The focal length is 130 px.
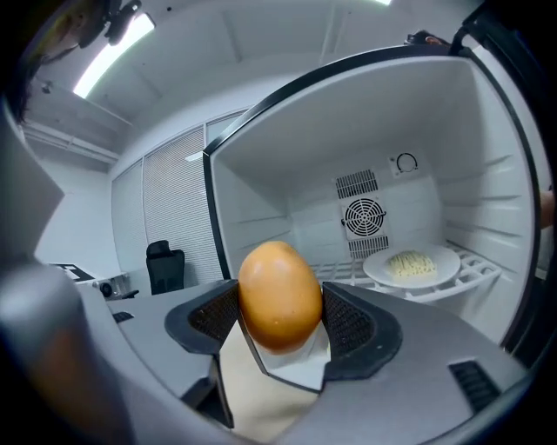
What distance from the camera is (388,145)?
0.195m

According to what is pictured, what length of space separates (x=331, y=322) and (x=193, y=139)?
1860mm

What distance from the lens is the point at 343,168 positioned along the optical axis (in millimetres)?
263

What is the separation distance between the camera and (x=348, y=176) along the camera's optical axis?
0.262 metres

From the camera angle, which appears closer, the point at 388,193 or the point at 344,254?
the point at 388,193

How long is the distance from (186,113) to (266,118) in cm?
210.0

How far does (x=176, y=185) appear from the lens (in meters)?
1.237

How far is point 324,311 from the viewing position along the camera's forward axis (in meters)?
0.079

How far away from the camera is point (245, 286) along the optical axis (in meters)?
0.082

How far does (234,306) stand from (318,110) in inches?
7.92

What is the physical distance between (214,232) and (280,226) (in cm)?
15.0

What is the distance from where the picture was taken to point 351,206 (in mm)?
261

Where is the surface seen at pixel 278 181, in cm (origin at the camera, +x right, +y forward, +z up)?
(-0.2, 29.0, 8.9)

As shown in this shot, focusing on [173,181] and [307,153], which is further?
[173,181]

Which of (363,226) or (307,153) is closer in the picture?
(307,153)

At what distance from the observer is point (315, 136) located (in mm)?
166

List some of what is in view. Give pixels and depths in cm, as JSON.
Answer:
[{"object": "fruit", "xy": [278, 295], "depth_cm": 7.4}]

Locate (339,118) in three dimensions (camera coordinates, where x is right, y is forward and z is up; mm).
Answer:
(76, 133, 128)
